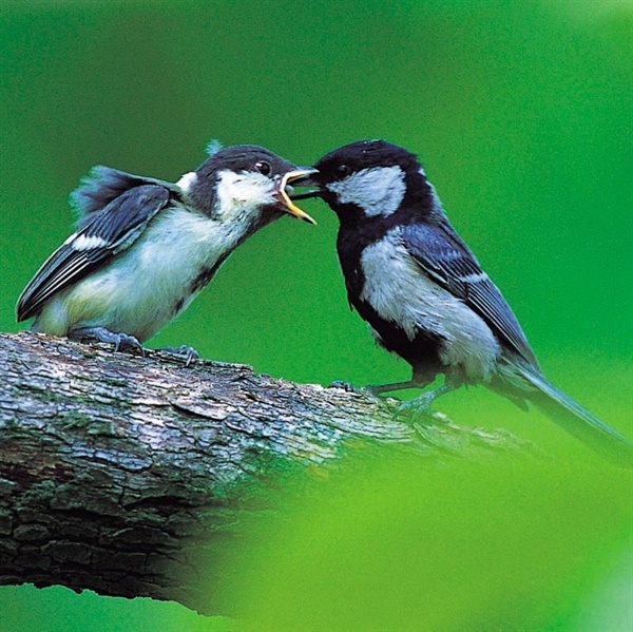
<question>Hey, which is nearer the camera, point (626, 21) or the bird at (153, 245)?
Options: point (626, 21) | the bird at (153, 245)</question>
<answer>point (626, 21)</answer>
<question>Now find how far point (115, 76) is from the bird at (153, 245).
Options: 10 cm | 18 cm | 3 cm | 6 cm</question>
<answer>6 cm</answer>
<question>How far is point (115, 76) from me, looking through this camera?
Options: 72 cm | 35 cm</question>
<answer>35 cm</answer>
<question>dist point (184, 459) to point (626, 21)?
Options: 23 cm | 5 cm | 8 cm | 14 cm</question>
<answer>14 cm</answer>
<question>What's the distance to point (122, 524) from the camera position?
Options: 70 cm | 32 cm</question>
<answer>32 cm</answer>
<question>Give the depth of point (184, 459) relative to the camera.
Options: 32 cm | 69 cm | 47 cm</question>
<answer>32 cm</answer>
